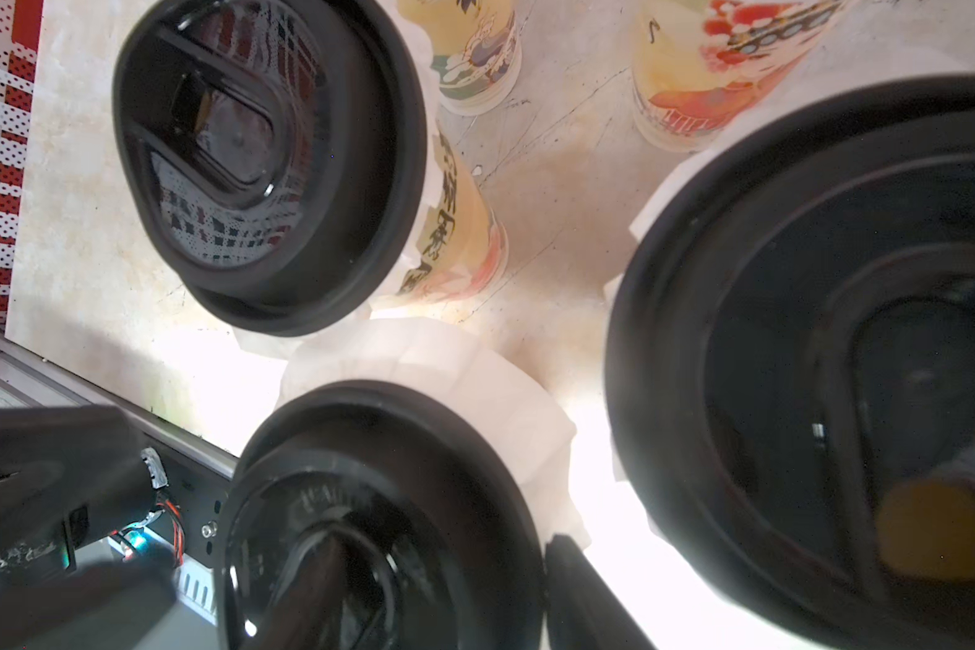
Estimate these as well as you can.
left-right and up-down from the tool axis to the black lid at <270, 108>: 4.1 centimeters to the left, then 8.9 centimeters up.
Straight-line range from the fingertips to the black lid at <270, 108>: 10.9 centimeters.
